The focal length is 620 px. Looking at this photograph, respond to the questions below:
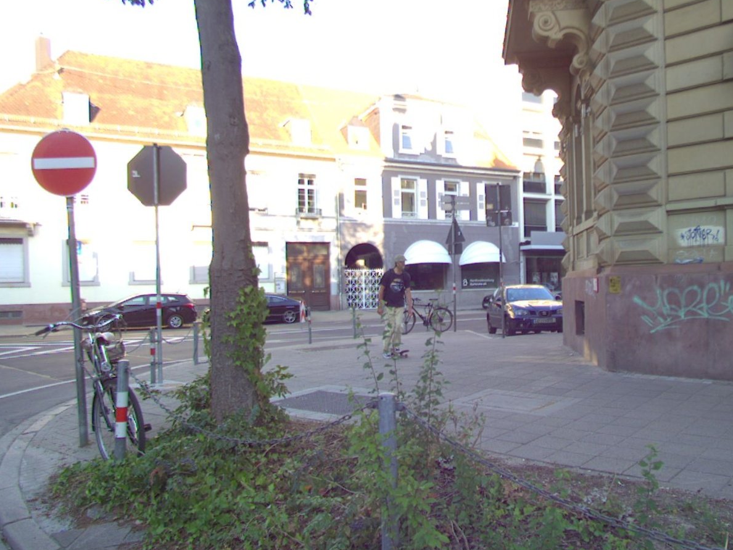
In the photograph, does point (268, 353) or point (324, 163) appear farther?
point (324, 163)

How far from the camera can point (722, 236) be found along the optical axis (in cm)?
669

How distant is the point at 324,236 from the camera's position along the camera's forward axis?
33.8 meters

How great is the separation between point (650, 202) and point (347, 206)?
27.7 m

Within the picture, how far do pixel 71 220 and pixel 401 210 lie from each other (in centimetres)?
1674

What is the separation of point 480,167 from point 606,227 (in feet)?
102

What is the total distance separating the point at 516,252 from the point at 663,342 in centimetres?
3263

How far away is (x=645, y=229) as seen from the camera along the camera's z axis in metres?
7.13

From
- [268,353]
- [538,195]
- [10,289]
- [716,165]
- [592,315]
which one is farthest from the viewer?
[538,195]

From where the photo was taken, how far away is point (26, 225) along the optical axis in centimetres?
2752

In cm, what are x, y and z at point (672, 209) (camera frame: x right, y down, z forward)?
(362, -75, 702)

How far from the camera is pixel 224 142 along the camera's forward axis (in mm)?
4671

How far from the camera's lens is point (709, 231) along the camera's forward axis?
22.3 ft

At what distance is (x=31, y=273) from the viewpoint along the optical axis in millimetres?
28240

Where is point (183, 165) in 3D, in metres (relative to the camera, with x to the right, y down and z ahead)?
(-2.73, -1.60, 9.54)

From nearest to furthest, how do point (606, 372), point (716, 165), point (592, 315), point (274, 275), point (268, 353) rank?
1. point (268, 353)
2. point (716, 165)
3. point (606, 372)
4. point (592, 315)
5. point (274, 275)

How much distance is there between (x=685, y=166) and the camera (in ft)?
22.7

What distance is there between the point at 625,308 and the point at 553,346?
4.02 m

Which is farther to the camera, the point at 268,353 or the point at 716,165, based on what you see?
the point at 716,165

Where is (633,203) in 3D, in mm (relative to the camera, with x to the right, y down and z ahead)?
(3254, -844, 7245)

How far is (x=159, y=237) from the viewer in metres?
30.3

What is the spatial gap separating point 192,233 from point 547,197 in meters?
22.6

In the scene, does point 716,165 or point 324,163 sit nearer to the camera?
point 716,165
